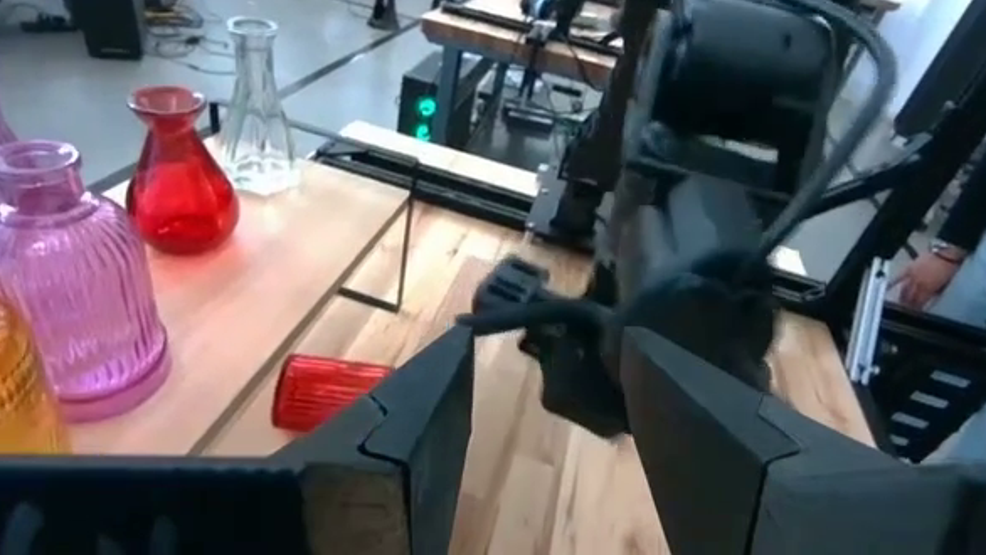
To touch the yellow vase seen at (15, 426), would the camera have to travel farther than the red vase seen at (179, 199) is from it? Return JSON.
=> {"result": "no"}
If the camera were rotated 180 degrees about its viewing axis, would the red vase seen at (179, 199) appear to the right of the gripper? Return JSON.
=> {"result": "yes"}
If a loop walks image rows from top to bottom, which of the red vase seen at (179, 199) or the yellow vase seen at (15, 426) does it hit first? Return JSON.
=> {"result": "the red vase"}
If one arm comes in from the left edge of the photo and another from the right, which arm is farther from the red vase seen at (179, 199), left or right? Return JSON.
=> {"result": "right"}
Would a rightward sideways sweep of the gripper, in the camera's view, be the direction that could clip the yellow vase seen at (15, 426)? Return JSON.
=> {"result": "no"}
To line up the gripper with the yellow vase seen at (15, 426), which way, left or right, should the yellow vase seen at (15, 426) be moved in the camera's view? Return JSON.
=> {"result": "right"}
